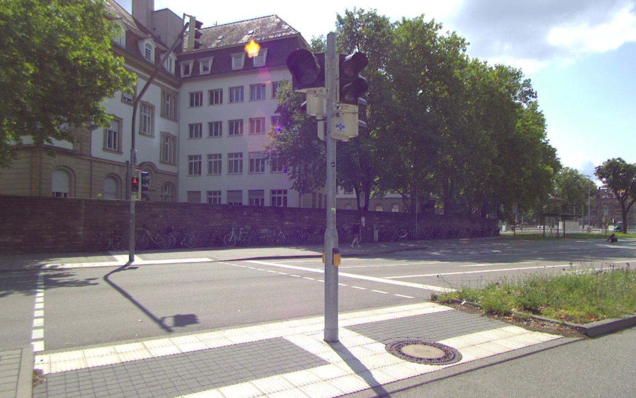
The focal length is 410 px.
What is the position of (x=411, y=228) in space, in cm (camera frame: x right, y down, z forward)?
(785, 239, 3535)

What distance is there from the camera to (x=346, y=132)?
496 centimetres

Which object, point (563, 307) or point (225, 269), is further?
point (225, 269)

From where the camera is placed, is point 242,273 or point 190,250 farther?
point 190,250

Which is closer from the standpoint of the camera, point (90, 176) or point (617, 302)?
point (617, 302)

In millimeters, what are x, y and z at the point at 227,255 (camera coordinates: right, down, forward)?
(-3768, 2234, 16754)

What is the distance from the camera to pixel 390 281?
9387 millimetres

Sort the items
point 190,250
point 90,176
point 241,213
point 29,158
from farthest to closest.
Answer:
point 90,176 > point 29,158 > point 241,213 > point 190,250

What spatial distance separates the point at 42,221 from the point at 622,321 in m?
19.0

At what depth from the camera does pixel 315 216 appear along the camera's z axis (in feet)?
89.9

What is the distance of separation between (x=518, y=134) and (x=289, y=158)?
58.5 feet

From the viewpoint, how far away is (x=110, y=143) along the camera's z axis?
33.7m

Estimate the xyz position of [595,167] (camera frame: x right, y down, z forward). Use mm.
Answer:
(41233, -4434, 64485)

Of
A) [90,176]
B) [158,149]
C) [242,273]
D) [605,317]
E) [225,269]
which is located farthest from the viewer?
[158,149]

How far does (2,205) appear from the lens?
15.6m

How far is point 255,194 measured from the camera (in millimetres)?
38658

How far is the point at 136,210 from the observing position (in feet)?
63.1

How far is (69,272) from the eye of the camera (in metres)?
10.9

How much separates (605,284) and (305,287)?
527cm

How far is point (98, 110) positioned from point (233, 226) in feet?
30.9

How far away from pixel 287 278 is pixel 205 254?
8036 millimetres

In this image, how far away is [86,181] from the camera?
30.9m

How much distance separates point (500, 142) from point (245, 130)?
22.6 meters
